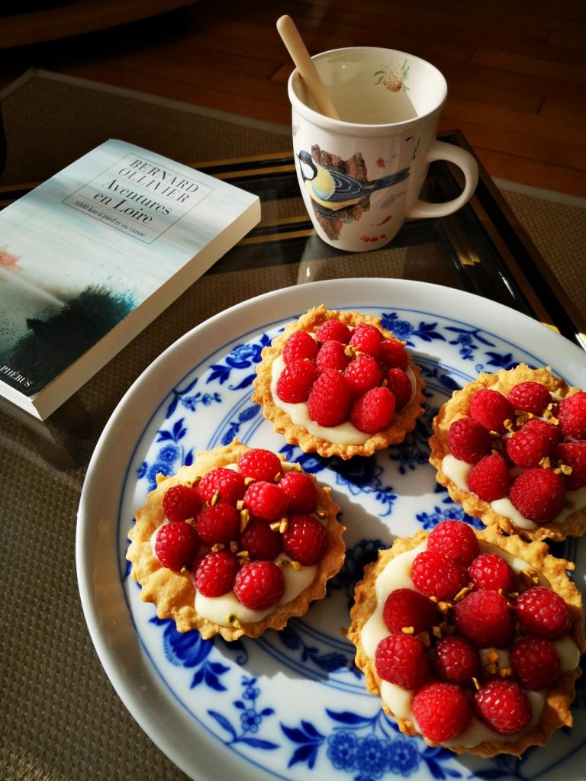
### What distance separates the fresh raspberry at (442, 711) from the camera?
The depth is 376mm.

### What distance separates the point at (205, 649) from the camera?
The depth is 419mm.

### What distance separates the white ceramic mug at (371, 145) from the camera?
The depth is 488mm.

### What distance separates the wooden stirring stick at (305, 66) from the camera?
The depth is 501mm.

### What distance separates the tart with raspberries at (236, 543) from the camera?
The depth is 424mm.

